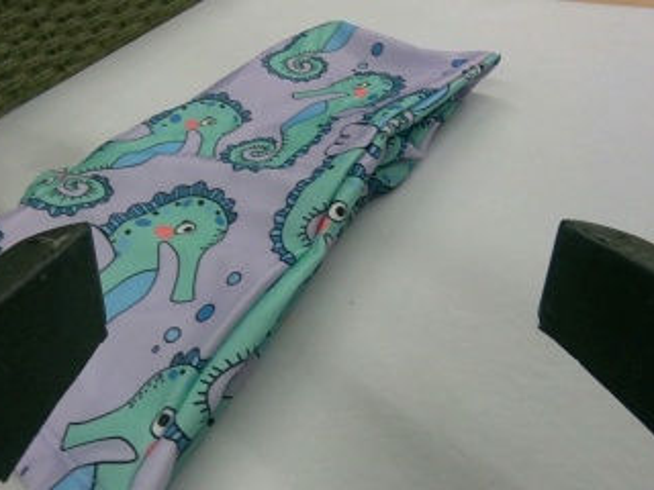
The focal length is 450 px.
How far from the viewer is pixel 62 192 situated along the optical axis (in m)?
0.198

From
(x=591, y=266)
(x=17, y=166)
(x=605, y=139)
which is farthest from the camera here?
(x=17, y=166)

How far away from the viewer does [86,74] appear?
35.8cm

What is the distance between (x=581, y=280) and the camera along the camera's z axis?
0.275ft

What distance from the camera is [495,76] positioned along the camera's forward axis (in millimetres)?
283

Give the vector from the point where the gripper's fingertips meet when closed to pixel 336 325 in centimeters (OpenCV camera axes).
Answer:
(0.4, 2.5, 6.0)

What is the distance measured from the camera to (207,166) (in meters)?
0.207

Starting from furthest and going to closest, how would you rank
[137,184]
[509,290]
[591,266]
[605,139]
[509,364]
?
1. [605,139]
2. [137,184]
3. [509,290]
4. [509,364]
5. [591,266]

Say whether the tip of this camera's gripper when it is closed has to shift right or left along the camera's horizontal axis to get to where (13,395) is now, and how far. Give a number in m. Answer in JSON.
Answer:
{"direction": "left", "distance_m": 0.044}

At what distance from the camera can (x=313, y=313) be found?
0.177m

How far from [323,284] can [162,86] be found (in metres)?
0.231

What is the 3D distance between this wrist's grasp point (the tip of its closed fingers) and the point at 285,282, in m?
0.057

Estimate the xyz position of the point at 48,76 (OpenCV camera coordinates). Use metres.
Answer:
(-0.227, -0.137, 0.341)

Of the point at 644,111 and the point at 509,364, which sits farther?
the point at 644,111

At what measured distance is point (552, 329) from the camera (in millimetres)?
91

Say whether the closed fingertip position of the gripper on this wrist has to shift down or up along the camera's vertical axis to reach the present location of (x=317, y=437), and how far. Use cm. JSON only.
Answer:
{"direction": "down", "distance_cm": 5.6}

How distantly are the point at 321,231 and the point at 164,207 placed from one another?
7.5 centimetres

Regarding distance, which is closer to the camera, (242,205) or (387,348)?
(387,348)

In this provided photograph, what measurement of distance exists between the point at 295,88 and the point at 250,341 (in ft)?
0.553

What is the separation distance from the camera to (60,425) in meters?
0.144

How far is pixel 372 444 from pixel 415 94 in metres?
0.158

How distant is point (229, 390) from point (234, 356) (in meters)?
0.013

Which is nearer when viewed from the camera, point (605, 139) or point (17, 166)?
point (605, 139)

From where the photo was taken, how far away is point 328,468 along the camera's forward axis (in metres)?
0.137

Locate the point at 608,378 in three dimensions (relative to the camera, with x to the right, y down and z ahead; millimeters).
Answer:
(48, 23, 80)

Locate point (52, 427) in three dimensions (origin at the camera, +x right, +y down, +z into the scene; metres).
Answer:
(-0.094, 0.063, 0.144)
